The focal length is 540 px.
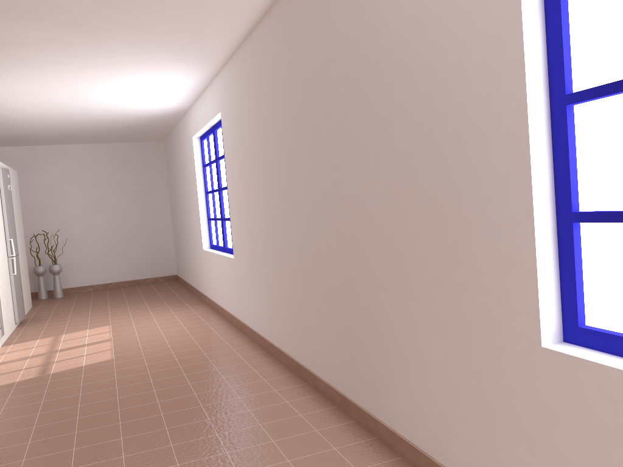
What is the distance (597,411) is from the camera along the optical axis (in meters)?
1.44

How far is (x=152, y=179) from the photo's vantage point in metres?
9.55

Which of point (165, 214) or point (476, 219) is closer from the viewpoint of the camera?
point (476, 219)

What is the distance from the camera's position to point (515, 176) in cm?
164

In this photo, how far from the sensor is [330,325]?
3137 mm

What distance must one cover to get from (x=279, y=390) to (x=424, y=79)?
226cm

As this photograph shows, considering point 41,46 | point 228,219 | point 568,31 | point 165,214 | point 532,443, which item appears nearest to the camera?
point 568,31

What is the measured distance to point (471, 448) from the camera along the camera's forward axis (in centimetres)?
198

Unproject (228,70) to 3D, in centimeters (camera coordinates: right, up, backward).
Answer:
(-74, 145, -479)

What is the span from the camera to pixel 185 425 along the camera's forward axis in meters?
3.04

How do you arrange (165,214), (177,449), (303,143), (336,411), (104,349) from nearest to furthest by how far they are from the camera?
1. (177,449)
2. (336,411)
3. (303,143)
4. (104,349)
5. (165,214)

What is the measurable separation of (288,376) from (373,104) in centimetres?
212

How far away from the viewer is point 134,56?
4405mm

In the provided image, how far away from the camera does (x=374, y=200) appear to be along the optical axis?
8.17 ft

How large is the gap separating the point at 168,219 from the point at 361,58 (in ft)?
25.4

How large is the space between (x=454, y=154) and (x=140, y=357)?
11.7 feet

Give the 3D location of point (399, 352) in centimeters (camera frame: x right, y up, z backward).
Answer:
(39, -53, -241)

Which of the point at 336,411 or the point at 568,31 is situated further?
the point at 336,411

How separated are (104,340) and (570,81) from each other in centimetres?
497

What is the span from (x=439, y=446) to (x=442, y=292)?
646 millimetres

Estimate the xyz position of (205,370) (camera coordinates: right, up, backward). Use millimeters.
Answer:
(-802, -1032, -4077)

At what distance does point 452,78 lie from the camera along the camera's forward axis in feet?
6.14
